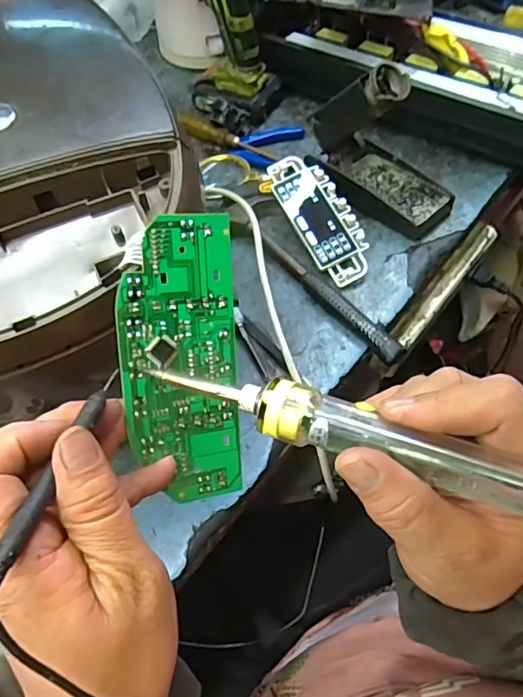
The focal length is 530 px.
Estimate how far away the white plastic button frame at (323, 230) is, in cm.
55.5
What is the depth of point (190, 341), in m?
0.283
